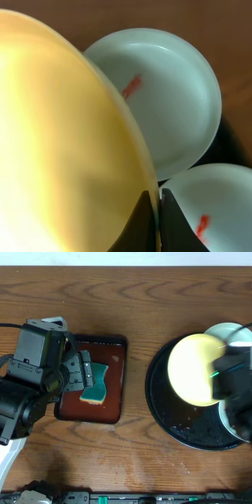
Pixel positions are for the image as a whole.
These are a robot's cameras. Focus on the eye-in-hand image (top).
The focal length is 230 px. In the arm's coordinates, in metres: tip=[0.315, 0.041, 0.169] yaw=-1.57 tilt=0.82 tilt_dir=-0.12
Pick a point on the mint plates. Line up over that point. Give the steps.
Mint plates: at (166, 98)
Where the gripper would land: (130, 213)
Gap right in the picture ≈ 0.041 m
Gap up in the picture ≈ 0.138 m
Picture right, in the arm's axes = (cos(yaw), sin(yaw)) = (cos(-1.57), sin(-1.57)) = (0.001, -1.000)
Picture up, in the arm's axes = (-sin(yaw), cos(yaw)) = (1.000, 0.001)
Move = gap right × picture right + gap up × picture up = 0.041 × (0.001, -1.000) + 0.138 × (1.000, 0.001) = (0.138, -0.041) m
New position = tip + move = (0.315, 0.041) + (0.138, -0.041) = (0.453, 0.000) m
Length of the move = √(0.138² + (-0.041)²) = 0.144 m
Lined up to begin with (within 0.02 m)? 0.144 ≥ 0.02, so no
